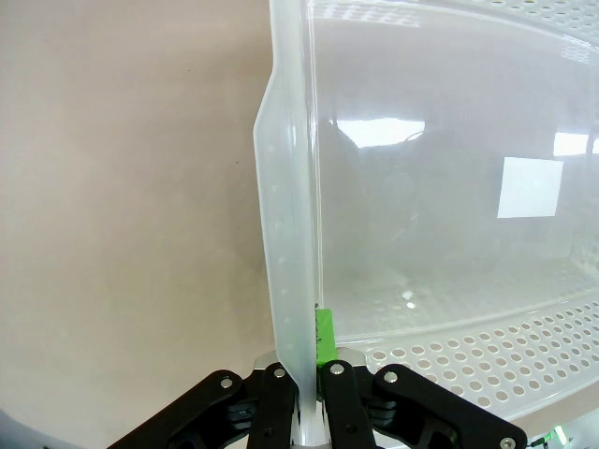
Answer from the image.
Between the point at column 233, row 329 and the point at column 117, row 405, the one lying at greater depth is the point at column 117, row 405.
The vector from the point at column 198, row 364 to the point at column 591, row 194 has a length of 31.1 cm.
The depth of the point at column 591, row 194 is 18.0 cm.
